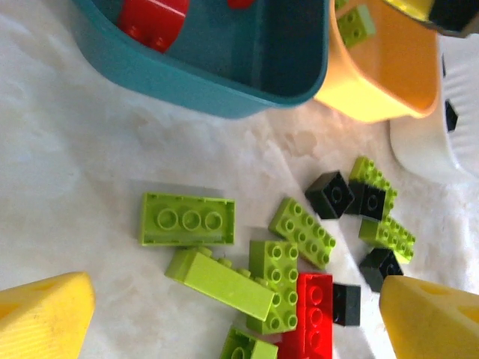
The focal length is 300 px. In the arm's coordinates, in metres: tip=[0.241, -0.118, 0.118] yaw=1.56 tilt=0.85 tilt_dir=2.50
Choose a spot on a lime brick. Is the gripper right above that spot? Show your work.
Lime brick: at (292, 224)
Going straight down, the gripper lands at: (139, 264)
Error right in the image ≈ 0.114 m
Error up in the image ≈ 0.028 m
Image right, in the arm's axes = (cos(yaw), sin(yaw)) = (cos(1.56), sin(1.56)) = (0.011, 1.000)
Image up, in the arm's axes = (-sin(yaw), cos(yaw)) = (-1.000, 0.011)
Move = error right × image right + error up × image up = 0.114 × (0.011, 1.000) + 0.028 × (-1.000, 0.011) = (-0.027, 0.114) m
Goal = tip + move = (0.241, -0.118) + (-0.027, 0.114) = (0.214, -0.004) m
Distance to move = √((-0.027)² + 0.114²) = 0.117 m
Lined up (within 0.02 m)? 0.117 ≥ 0.02, so no
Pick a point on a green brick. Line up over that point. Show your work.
Green brick: at (175, 220)
Going straight down, the gripper lands at: (139, 264)
Error right in the image ≈ 0.017 m
Error up in the image ≈ 0.027 m
Image right, in the arm's axes = (cos(yaw), sin(yaw)) = (cos(1.56), sin(1.56)) = (0.011, 1.000)
Image up, in the arm's axes = (-sin(yaw), cos(yaw)) = (-1.000, 0.011)
Move = error right × image right + error up × image up = 0.017 × (0.011, 1.000) + 0.027 × (-1.000, 0.011) = (-0.027, 0.017) m
Goal = tip + move = (0.241, -0.118) + (-0.027, 0.017) = (0.214, -0.101) m
Distance to move = √((-0.027)² + 0.017²) = 0.032 m
Lined up already (within 0.02 m)? 0.032 ≥ 0.02, so no
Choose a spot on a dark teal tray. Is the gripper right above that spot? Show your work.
Dark teal tray: at (235, 63)
Going straight down, the gripper lands at: (139, 264)
Error right in the image ≈ 0.063 m
Error up in the image ≈ 0.155 m
Image right, in the arm's axes = (cos(yaw), sin(yaw)) = (cos(1.56), sin(1.56)) = (0.011, 1.000)
Image up, in the arm's axes = (-sin(yaw), cos(yaw)) = (-1.000, 0.011)
Move = error right × image right + error up × image up = 0.063 × (0.011, 1.000) + 0.155 × (-1.000, 0.011) = (-0.154, 0.065) m
Goal = tip + move = (0.241, -0.118) + (-0.154, 0.065) = (0.087, -0.053) m
Distance to move = √((-0.154)² + 0.065²) = 0.167 m
Lined up (within 0.02 m)? 0.167 ≥ 0.02, so no
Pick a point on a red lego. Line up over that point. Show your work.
Red lego: at (152, 22)
Going straight down, the gripper lands at: (139, 264)
Error right in the image ≈ -0.014 m (measured parallel to the ground, though from here the point appears right of the landing spot)
Error up in the image ≈ 0.135 m
Image right, in the arm's axes = (cos(yaw), sin(yaw)) = (cos(1.56), sin(1.56)) = (0.011, 1.000)
Image up, in the arm's axes = (-sin(yaw), cos(yaw)) = (-1.000, 0.011)
Move = error right × image right + error up × image up = -0.014 × (0.011, 1.000) + 0.135 × (-1.000, 0.011) = (-0.135, -0.013) m
Goal = tip + move = (0.241, -0.118) + (-0.135, -0.013) = (0.106, -0.131) m
Distance to move = √((-0.135)² + (-0.013)²) = 0.136 m
Lined up already (within 0.02 m)? 0.136 ≥ 0.02, so no
